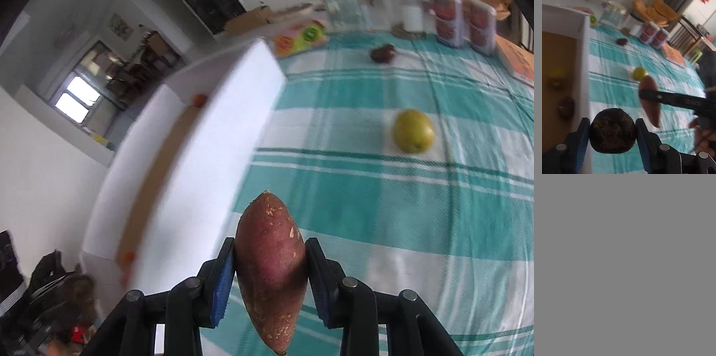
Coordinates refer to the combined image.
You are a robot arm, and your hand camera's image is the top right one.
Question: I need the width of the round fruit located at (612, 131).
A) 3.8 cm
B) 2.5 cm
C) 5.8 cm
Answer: A) 3.8 cm

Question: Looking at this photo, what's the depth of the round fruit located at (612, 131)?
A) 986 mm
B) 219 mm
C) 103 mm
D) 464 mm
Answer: C) 103 mm

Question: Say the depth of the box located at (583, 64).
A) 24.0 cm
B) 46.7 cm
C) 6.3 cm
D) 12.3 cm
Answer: A) 24.0 cm

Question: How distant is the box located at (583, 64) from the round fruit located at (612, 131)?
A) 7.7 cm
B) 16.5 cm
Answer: B) 16.5 cm

